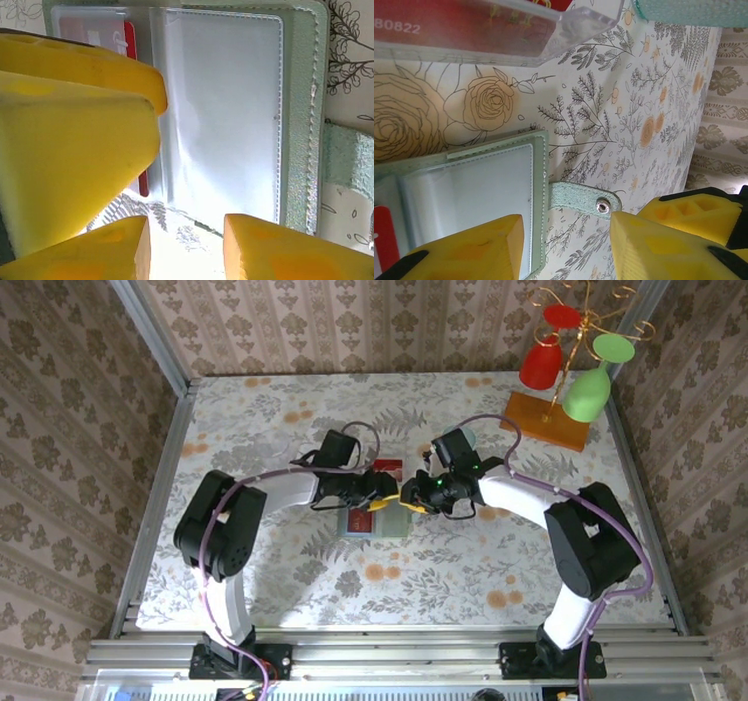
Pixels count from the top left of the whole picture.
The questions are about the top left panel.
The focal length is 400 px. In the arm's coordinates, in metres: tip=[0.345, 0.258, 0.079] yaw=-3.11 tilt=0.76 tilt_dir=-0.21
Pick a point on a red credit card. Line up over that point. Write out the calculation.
Red credit card: at (127, 36)
Going straight down, the gripper lands at: (299, 152)
Gap right in the picture ≈ -0.078 m
Gap up in the picture ≈ 0.033 m
Picture right, in the arm's axes = (cos(yaw), sin(yaw)) = (cos(-3.11), sin(-3.11)) = (-1.000, -0.032)
Picture up, in the arm's axes = (-sin(yaw), cos(yaw)) = (0.032, -1.000)
Move = gap right × picture right + gap up × picture up = -0.078 × (-1.000, -0.032) + 0.033 × (0.032, -1.000) = (0.079, -0.031) m
Goal = tip + move = (0.345, 0.258) + (0.079, -0.031) = (0.424, 0.227) m
Distance to move = √(0.079² + (-0.031)²) = 0.085 m
Lined up before the move (within 0.02 m)? 0.085 ≥ 0.02, so no
